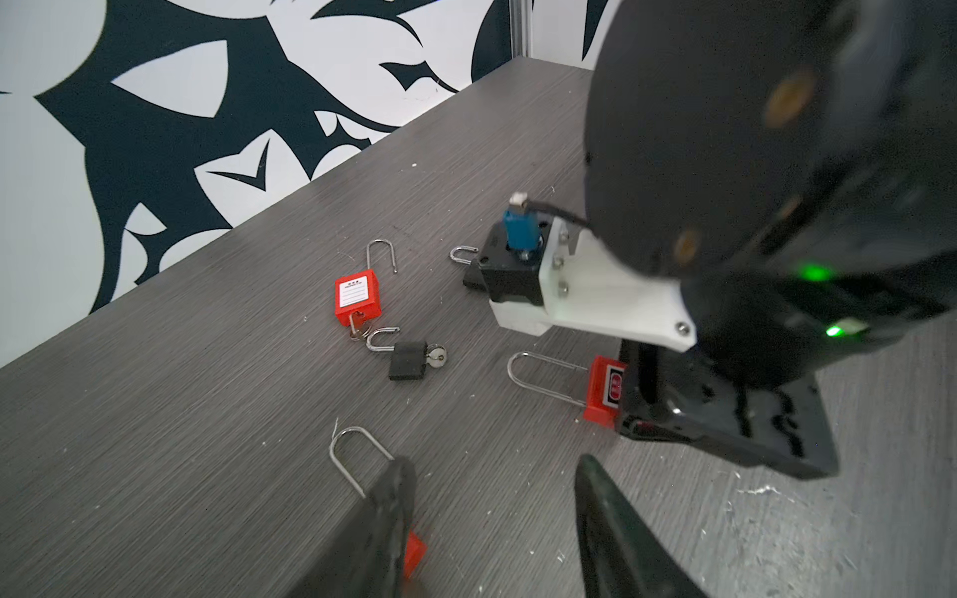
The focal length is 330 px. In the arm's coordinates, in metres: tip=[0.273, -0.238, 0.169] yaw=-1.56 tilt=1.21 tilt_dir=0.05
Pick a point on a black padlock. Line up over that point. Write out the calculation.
Black padlock: pixel (408, 361)
Where the gripper would land: (518, 551)
Gap right in the image ≈ -0.084 m
Gap up in the image ≈ 0.124 m
Image right, in the arm's axes = (cos(yaw), sin(yaw)) = (cos(-1.56), sin(-1.56)) = (0.011, -1.000)
Image up, in the arm's axes = (-sin(yaw), cos(yaw)) = (1.000, 0.011)
Move = gap right × image right + gap up × image up = -0.084 × (0.011, -1.000) + 0.124 × (1.000, 0.011) = (0.123, 0.085) m
Goal = tip + move = (0.273, -0.238) + (0.123, 0.085) = (0.396, -0.153) m
Length of the move = √(0.123² + 0.085²) = 0.150 m
Lined up before moving (within 0.02 m)? 0.150 ≥ 0.02, so no
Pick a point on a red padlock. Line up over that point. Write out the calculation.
Red padlock: pixel (357, 299)
Where the gripper would land: (518, 551)
Gap right in the image ≈ -0.140 m
Gap up in the image ≈ 0.184 m
Image right, in the arm's axes = (cos(yaw), sin(yaw)) = (cos(-1.56), sin(-1.56)) = (0.011, -1.000)
Image up, in the arm's axes = (-sin(yaw), cos(yaw)) = (1.000, 0.011)
Move = gap right × image right + gap up × image up = -0.140 × (0.011, -1.000) + 0.184 × (1.000, 0.011) = (0.182, 0.142) m
Goal = tip + move = (0.273, -0.238) + (0.182, 0.142) = (0.455, -0.096) m
Length of the move = √(0.182² + 0.142²) = 0.231 m
Lined up before moving (within 0.02 m)? 0.231 ≥ 0.02, so no
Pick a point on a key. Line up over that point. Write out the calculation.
Key: pixel (357, 328)
Where the gripper would land: (518, 551)
Gap right in the image ≈ -0.142 m
Gap up in the image ≈ 0.165 m
Image right, in the arm's axes = (cos(yaw), sin(yaw)) = (cos(-1.56), sin(-1.56)) = (0.011, -1.000)
Image up, in the arm's axes = (-sin(yaw), cos(yaw)) = (1.000, 0.011)
Move = gap right × image right + gap up × image up = -0.142 × (0.011, -1.000) + 0.165 × (1.000, 0.011) = (0.163, 0.144) m
Goal = tip + move = (0.273, -0.238) + (0.163, 0.144) = (0.436, -0.094) m
Length of the move = √(0.163² + 0.144²) = 0.217 m
Lined up before moving (within 0.02 m)? 0.217 ≥ 0.02, so no
